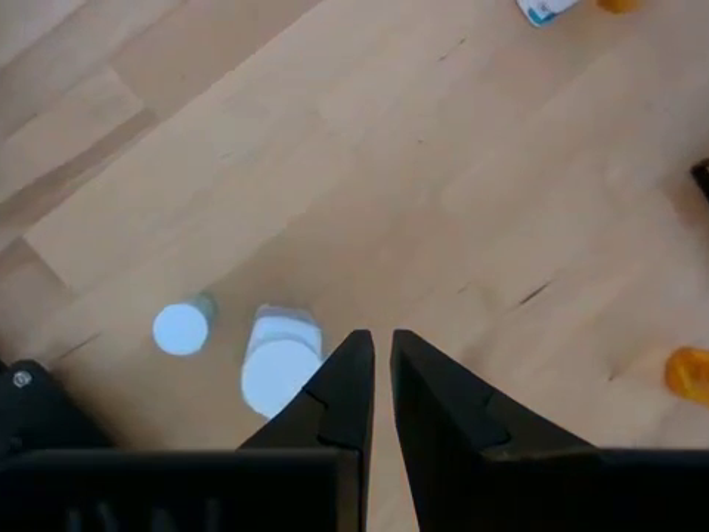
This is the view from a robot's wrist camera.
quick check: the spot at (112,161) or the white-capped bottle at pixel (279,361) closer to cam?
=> the white-capped bottle at pixel (279,361)
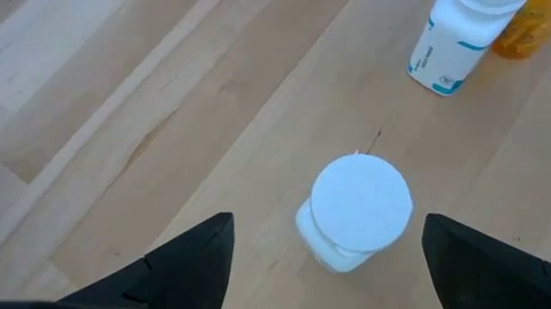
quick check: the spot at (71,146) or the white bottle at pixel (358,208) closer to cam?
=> the white bottle at pixel (358,208)
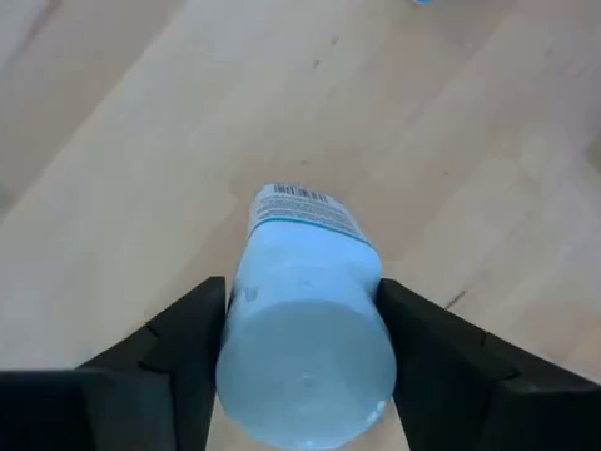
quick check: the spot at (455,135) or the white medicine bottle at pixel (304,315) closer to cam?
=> the white medicine bottle at pixel (304,315)
